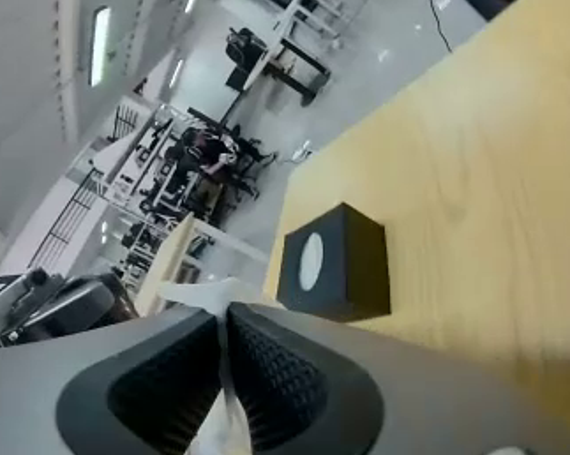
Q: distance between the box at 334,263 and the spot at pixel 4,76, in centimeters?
299.7cm

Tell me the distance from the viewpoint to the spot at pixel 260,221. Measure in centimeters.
268.1cm

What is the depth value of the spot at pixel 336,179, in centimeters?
47.5cm

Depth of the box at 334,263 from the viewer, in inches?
11.1in

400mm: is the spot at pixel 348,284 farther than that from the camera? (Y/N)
N

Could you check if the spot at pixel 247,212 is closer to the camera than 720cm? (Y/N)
Y

